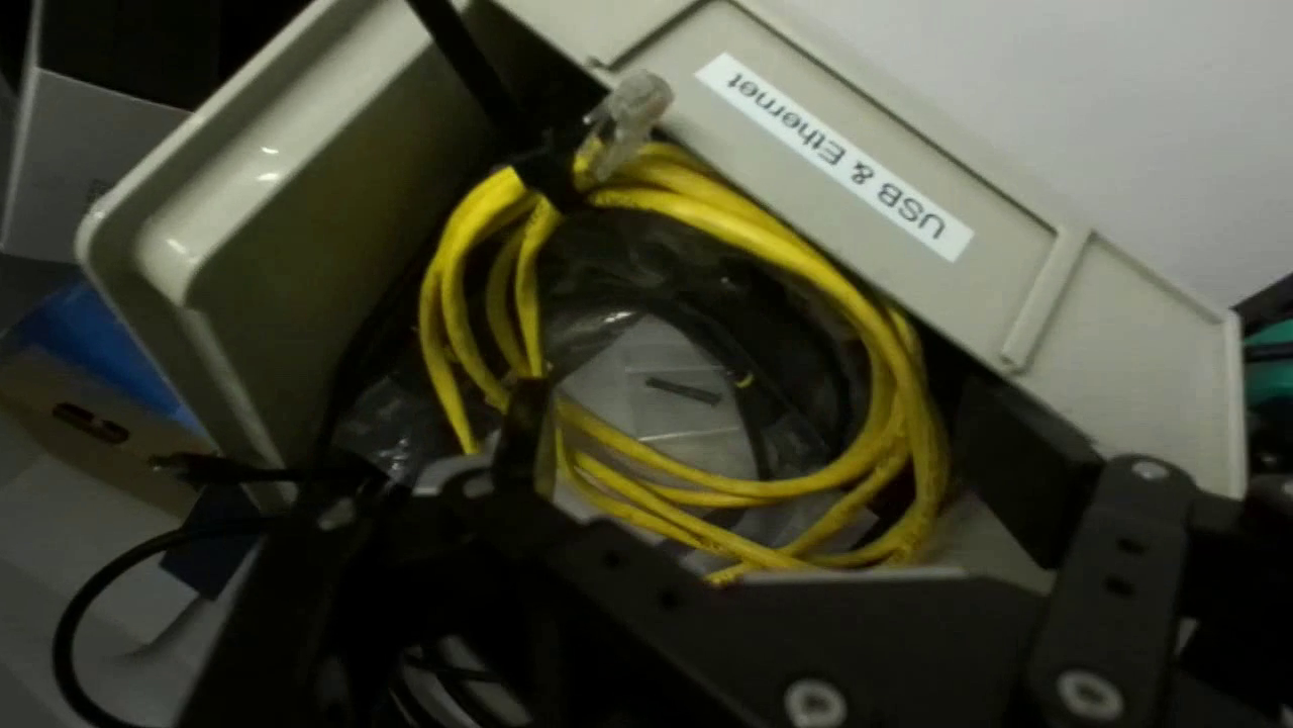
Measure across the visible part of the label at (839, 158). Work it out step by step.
Real size ~ 7.0 cm
Endpoints: (707, 62), (963, 249)
Apparent size = sqrt((963 - 707)**2 + (249 - 62)**2) = 317 px
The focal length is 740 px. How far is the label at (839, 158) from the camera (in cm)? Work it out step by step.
Distance = focal length * real size / apparent size = 740 * 7.0 / 317 = 16.3 cm
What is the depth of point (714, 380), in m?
0.263
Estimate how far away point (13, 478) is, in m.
0.364
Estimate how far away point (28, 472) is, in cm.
36.6
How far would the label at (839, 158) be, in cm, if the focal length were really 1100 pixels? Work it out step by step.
Distance = focal length * real size / apparent size = 1100 * 7.0 / 317 = 24.3 cm
